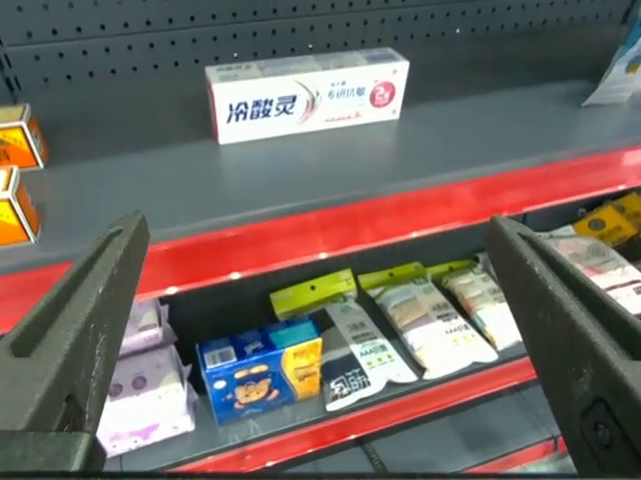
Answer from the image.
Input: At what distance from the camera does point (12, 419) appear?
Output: The depth is 6.3 cm.
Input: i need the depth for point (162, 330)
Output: That's 65.2 cm.
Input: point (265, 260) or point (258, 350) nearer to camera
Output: point (265, 260)
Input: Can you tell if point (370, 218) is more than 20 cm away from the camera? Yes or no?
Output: yes
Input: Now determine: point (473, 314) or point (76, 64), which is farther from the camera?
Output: My answer is point (473, 314).
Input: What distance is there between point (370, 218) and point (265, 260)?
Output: About 9.4 cm apart.
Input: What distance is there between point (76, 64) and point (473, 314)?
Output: Straight line: 71.5 cm.
